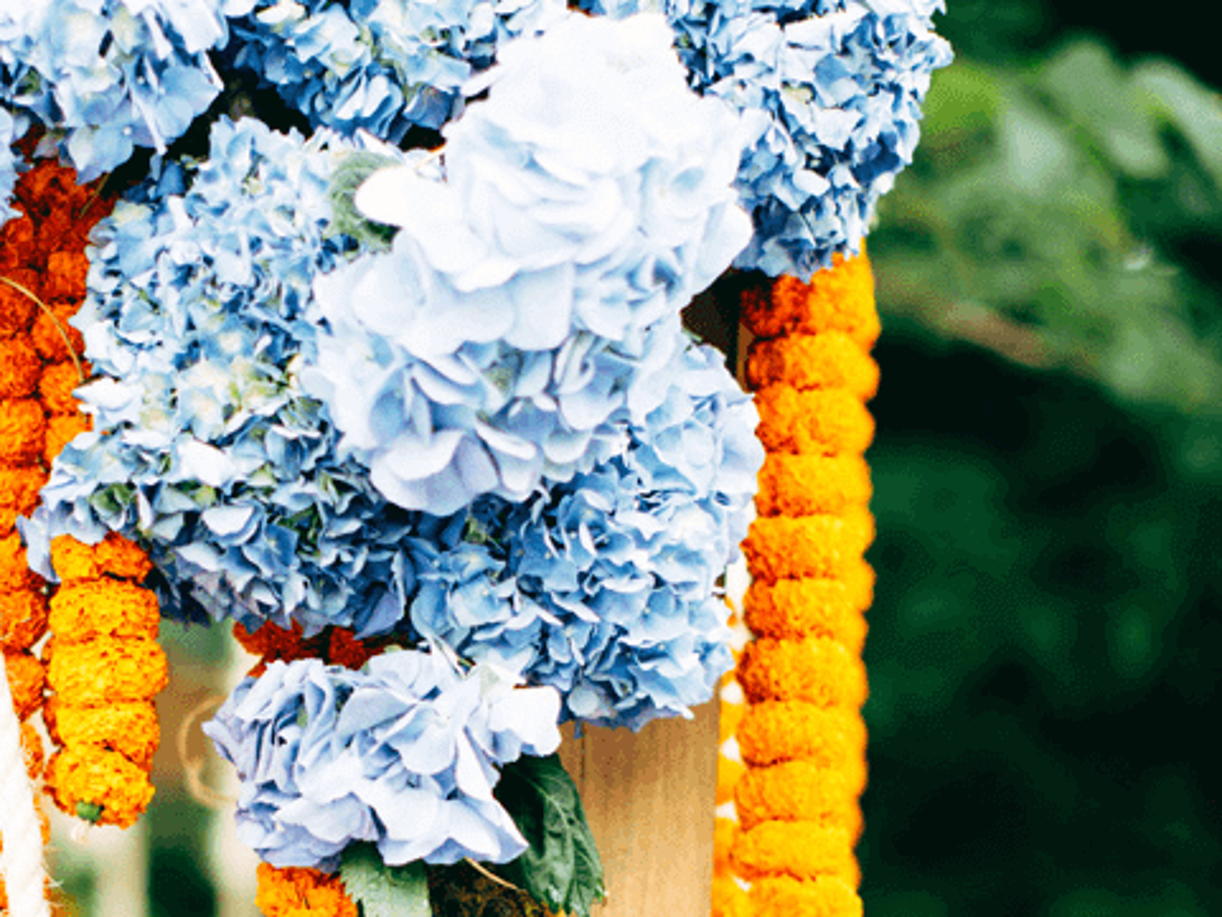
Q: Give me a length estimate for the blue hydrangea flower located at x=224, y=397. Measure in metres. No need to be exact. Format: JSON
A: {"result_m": 0.2}
